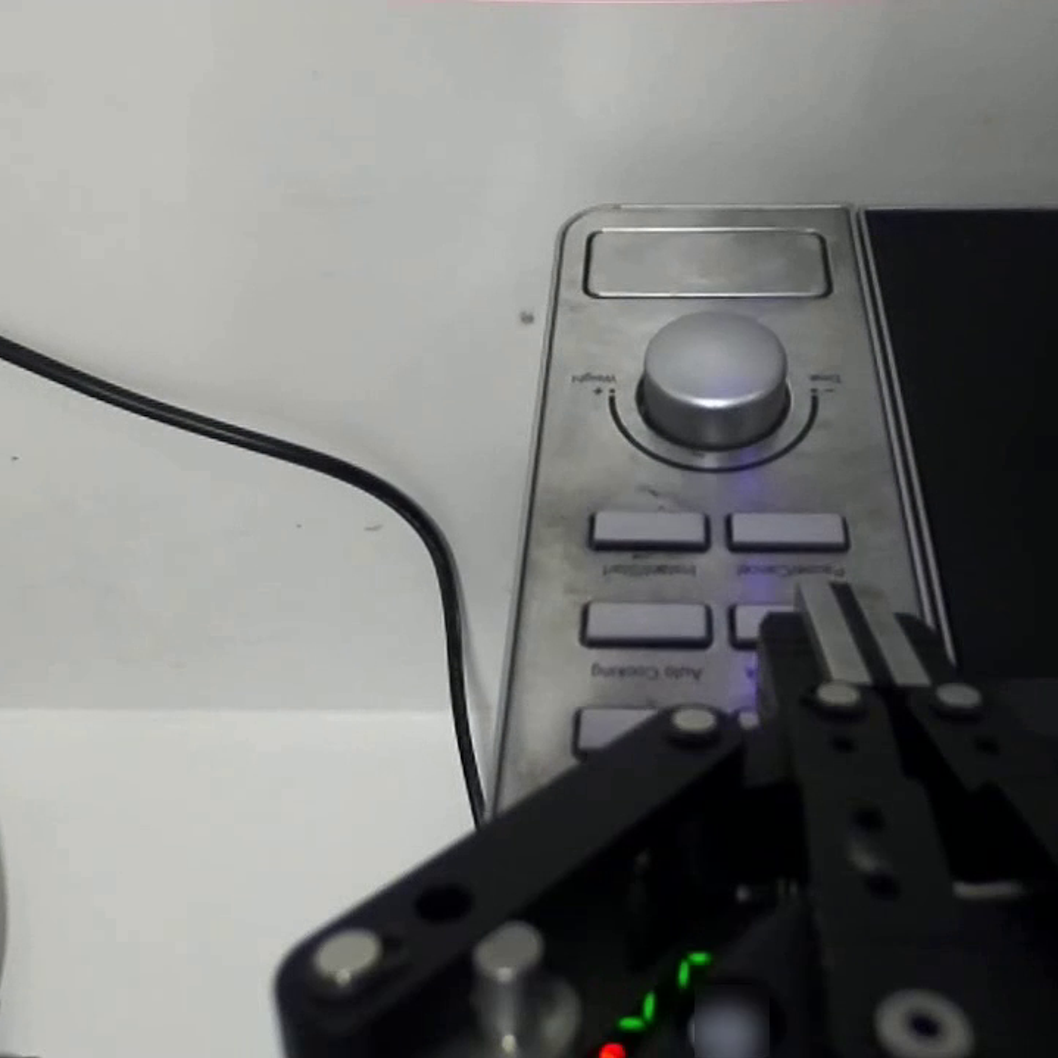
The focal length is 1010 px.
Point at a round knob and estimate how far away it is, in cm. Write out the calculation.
Location: (715, 377)
Opposite edges: (639, 381), (787, 381)
Size in pixels = 787 - 639 = 148 px
True size ≈ 3.1 cm
Distance = focal length * true size / size in pixels = 1010 * 3.1 / 148 = 21.2 cm
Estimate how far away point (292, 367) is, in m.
0.332
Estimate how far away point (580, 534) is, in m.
0.196
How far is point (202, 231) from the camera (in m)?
0.292
